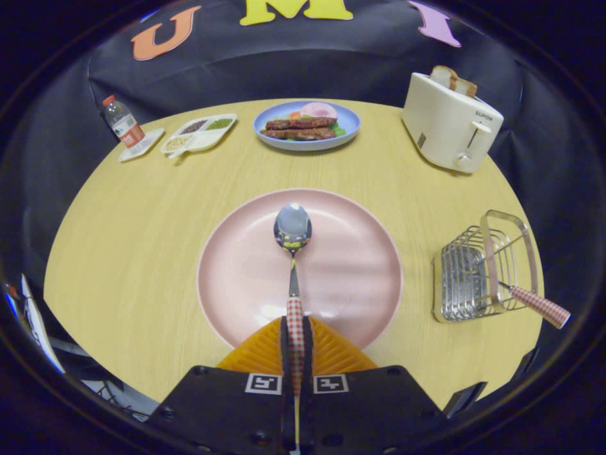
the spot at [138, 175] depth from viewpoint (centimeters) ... 32.2
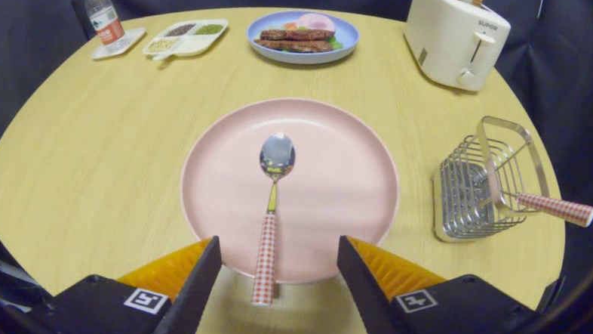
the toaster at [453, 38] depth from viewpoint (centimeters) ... 25.0
